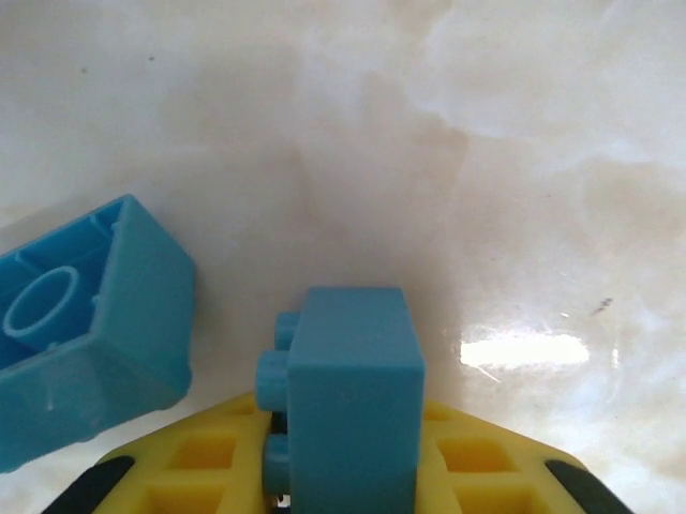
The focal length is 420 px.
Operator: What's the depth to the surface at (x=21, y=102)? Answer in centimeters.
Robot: 7.7
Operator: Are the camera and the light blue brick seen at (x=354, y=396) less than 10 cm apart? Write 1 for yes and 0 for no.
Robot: 1
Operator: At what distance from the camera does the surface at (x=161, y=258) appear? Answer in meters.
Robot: 0.075
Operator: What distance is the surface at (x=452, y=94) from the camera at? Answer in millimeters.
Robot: 77
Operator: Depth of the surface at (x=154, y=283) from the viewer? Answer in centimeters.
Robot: 7.2
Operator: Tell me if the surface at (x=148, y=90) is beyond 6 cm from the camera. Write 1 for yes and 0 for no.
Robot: 1
